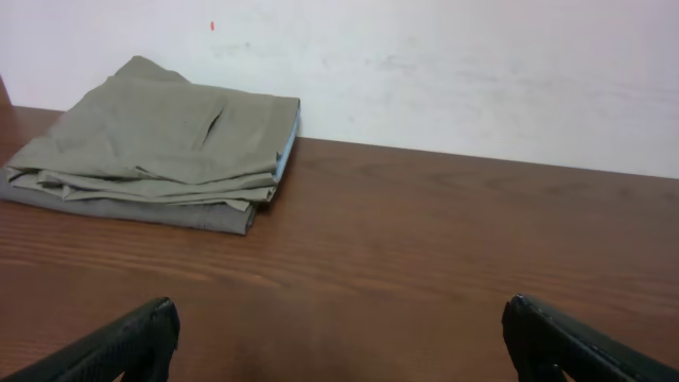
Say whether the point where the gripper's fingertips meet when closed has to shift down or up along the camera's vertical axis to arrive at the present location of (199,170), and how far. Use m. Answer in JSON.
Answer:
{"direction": "up", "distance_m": 0.059}

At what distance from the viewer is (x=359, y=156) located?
56.6 centimetres

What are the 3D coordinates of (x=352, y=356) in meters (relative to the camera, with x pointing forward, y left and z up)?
(0.268, -0.009, -0.128)

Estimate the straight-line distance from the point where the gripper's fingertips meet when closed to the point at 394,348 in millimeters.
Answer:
210

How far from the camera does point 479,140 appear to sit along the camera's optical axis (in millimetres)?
599

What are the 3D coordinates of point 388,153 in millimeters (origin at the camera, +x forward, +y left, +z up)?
(590, -80, 66)

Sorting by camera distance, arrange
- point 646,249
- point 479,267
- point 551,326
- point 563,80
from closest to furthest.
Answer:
1. point 551,326
2. point 479,267
3. point 646,249
4. point 563,80

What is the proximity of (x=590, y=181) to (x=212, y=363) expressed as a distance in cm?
65.2

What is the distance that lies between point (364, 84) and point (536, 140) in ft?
1.053

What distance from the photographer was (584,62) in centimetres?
53.1

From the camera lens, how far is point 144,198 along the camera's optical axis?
0.364 metres

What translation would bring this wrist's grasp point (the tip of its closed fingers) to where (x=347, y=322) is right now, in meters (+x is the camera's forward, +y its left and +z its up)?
(0.199, -0.006, -0.078)

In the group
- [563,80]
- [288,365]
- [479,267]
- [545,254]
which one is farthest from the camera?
[563,80]

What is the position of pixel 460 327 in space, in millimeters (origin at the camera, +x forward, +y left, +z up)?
(304, -106, -120)

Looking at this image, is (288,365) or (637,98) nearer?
(288,365)

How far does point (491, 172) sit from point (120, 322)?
58.8 centimetres

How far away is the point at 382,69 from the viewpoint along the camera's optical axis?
53.1 centimetres

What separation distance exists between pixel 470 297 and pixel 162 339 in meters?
0.307

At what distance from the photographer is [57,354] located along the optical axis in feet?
0.206

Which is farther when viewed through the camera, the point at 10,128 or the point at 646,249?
the point at 10,128

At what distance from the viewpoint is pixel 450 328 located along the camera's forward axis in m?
0.301

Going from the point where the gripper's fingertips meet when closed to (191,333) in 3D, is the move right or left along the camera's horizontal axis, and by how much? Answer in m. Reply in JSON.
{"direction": "left", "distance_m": 0.117}

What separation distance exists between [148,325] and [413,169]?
1.647ft

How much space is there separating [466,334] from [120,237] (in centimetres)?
34.6

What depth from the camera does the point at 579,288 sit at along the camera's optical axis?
1.195 feet

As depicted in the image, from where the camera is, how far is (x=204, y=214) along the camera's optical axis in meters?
0.370

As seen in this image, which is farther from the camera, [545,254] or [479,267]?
[545,254]
